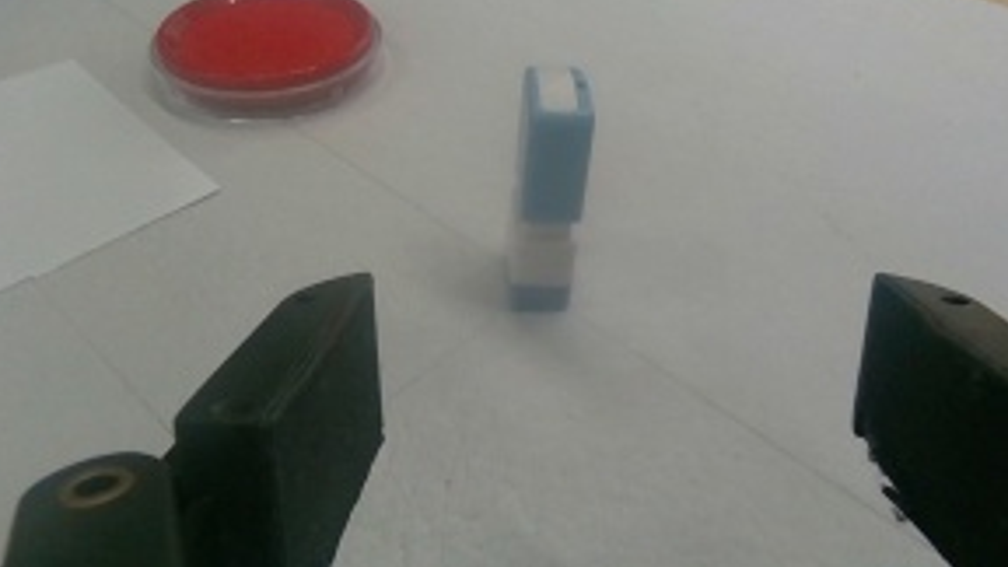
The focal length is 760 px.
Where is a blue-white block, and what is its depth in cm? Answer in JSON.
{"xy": [554, 85], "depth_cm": 17.2}
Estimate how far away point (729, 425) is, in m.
0.18
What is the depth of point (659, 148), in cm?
26.2
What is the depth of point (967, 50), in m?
0.33
